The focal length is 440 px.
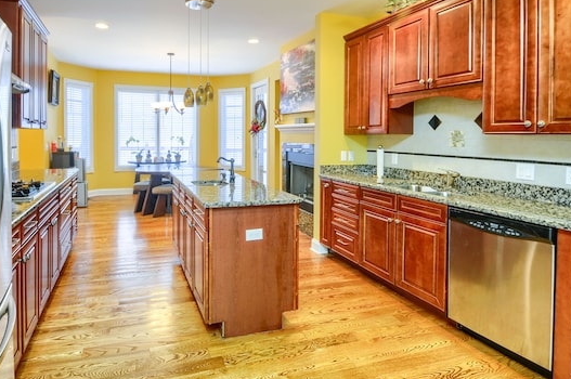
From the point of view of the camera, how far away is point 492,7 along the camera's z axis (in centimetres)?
282

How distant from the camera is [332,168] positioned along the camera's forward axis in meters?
4.80

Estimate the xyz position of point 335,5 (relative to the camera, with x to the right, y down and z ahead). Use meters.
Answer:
(0.51, -1.89, 4.47)

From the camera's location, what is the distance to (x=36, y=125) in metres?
4.47

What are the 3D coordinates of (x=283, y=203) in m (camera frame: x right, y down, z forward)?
(-0.01, 0.09, 2.93)

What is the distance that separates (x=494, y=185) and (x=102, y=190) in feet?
26.8

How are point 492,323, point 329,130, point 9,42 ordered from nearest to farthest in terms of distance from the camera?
point 9,42
point 492,323
point 329,130

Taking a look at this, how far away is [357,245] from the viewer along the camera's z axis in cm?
411

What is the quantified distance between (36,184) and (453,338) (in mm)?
3252

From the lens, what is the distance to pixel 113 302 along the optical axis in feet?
11.6

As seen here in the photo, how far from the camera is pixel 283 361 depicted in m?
2.60

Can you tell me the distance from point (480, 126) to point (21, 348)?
336cm

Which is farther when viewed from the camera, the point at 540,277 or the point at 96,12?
the point at 96,12

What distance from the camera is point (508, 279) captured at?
243 cm

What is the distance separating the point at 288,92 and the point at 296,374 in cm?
425

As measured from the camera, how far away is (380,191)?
12.0 ft

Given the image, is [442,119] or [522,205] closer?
[522,205]

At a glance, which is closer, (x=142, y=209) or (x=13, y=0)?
(x=13, y=0)

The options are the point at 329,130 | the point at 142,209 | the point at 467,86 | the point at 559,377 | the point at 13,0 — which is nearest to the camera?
the point at 559,377

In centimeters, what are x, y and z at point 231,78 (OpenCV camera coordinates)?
(-116, -240, 954)

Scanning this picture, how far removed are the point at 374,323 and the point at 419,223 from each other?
78 centimetres

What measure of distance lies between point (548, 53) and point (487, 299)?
1.48m

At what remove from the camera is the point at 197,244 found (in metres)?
3.17
